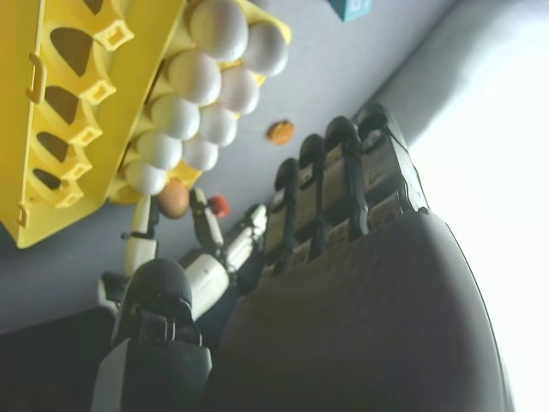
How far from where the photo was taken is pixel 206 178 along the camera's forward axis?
1.411 feet

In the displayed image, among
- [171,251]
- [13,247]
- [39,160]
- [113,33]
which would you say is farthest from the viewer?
[171,251]

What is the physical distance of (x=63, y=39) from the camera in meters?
0.21

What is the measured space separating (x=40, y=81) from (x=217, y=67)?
0.391ft

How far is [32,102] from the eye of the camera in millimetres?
199

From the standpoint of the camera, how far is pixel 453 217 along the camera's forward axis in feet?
1.46

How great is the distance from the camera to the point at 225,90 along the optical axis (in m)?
0.23

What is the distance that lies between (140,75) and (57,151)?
0.485 ft

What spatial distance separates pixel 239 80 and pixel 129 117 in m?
0.10

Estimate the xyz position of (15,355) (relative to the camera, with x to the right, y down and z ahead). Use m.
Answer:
(-0.601, 0.310, 0.587)

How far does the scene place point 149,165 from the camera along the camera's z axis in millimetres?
307

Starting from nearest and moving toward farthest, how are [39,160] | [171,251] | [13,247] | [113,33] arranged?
[113,33]
[39,160]
[13,247]
[171,251]

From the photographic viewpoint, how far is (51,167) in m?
0.27

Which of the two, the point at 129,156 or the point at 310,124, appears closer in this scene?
the point at 129,156

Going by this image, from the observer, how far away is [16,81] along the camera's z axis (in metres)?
0.20

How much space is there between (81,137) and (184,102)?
0.09 m

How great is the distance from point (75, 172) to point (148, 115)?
97mm

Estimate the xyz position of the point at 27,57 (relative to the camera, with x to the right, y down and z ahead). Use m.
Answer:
(-0.179, -0.107, 0.183)

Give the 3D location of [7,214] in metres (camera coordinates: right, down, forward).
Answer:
(-0.322, 0.000, 0.308)

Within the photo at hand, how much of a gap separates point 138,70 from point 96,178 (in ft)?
0.54

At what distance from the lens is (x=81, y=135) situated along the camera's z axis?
23.4 centimetres

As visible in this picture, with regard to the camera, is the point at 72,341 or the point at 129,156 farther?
the point at 72,341

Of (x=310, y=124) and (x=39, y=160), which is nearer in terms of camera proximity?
(x=39, y=160)
